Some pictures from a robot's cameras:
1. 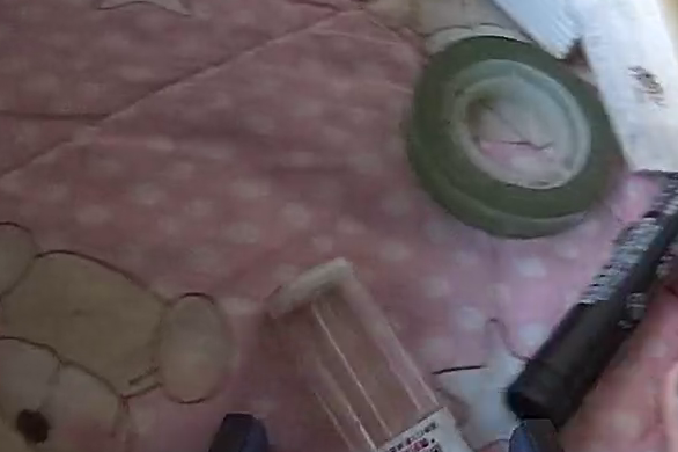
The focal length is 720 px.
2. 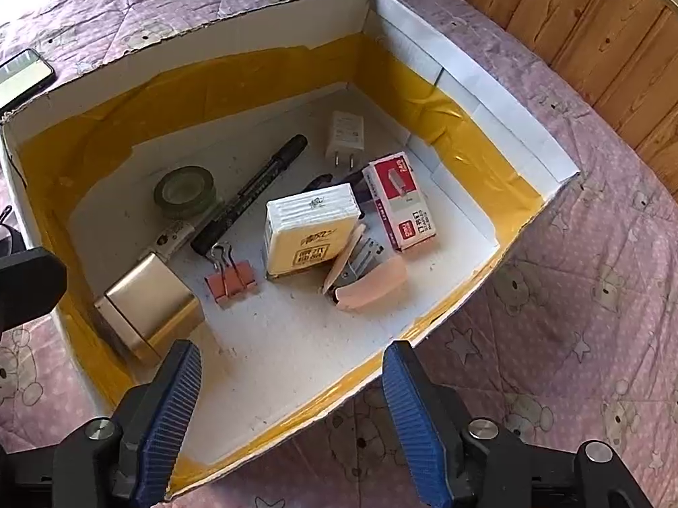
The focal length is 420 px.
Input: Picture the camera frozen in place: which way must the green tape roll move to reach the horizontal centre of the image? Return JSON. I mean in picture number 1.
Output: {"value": "left"}
